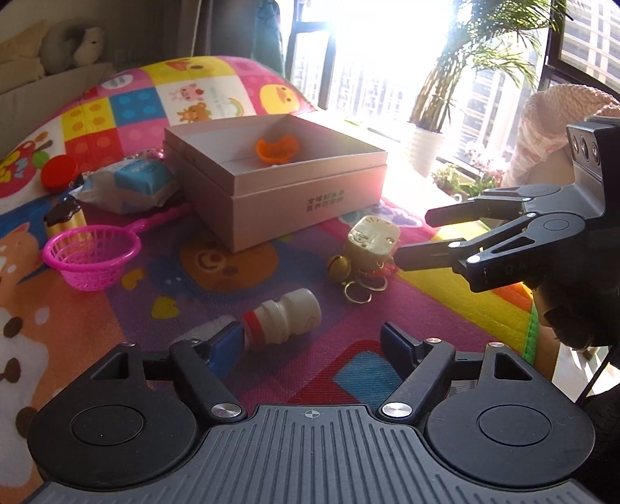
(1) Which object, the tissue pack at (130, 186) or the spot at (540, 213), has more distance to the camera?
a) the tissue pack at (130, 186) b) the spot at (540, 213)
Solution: a)
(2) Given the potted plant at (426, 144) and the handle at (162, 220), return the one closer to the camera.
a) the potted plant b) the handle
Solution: b)
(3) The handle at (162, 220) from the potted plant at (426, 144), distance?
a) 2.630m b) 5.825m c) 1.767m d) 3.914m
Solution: c)
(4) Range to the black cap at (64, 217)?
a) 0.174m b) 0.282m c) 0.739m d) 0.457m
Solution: a)
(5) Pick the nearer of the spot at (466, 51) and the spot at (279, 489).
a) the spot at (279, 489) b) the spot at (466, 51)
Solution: a)
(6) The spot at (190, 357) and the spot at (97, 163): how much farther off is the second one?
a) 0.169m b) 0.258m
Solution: b)
